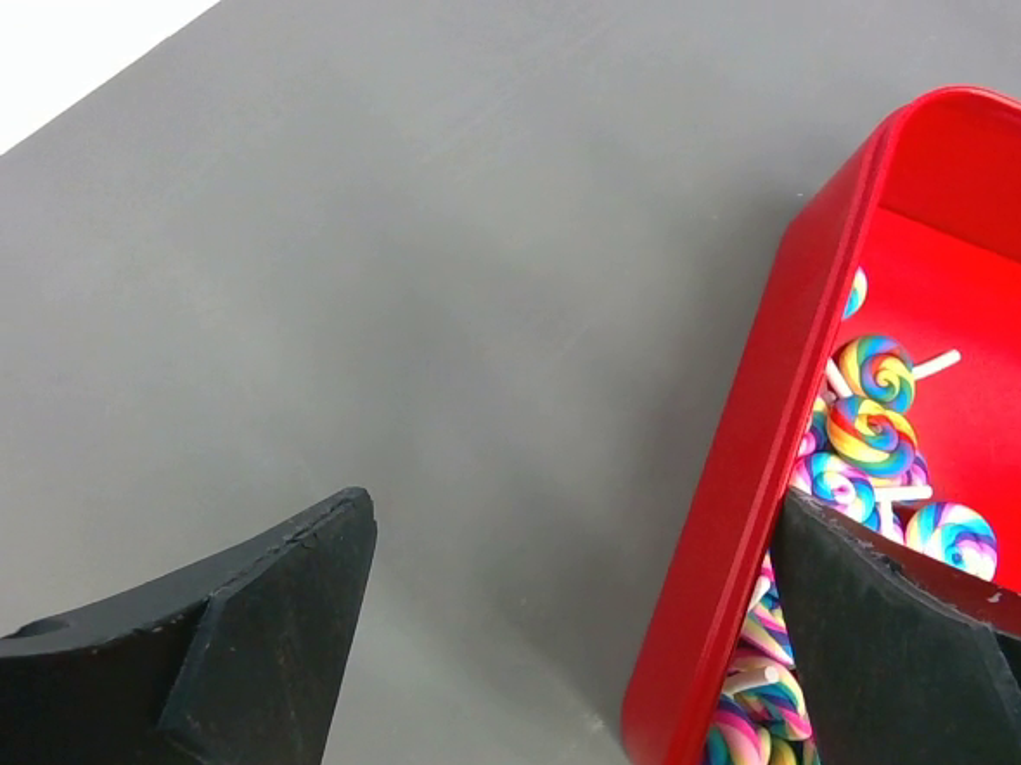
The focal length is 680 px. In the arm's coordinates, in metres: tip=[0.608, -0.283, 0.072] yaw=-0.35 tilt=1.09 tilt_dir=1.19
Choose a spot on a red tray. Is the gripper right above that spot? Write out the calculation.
Red tray: at (971, 206)
Spot straight below the gripper: (561, 516)
Error right in the picture ≈ 0.118 m
Error up in the picture ≈ 0.088 m
Picture right, in the arm's axes = (cos(yaw), sin(yaw)) = (cos(-0.35), sin(-0.35)) = (0.939, -0.343)
Picture up, in the arm's axes = (-sin(yaw), cos(yaw)) = (0.343, 0.939)
Move = error right × picture right + error up × picture up = 0.118 × (0.939, -0.343) + 0.088 × (0.343, 0.939) = (0.141, 0.042) m
Target = tip + move = (0.608, -0.283) + (0.141, 0.042) = (0.749, -0.241) m
Distance to move = √(0.141² + 0.042²) = 0.147 m
Lined up (within 0.02 m)? 0.147 ≥ 0.02, so no
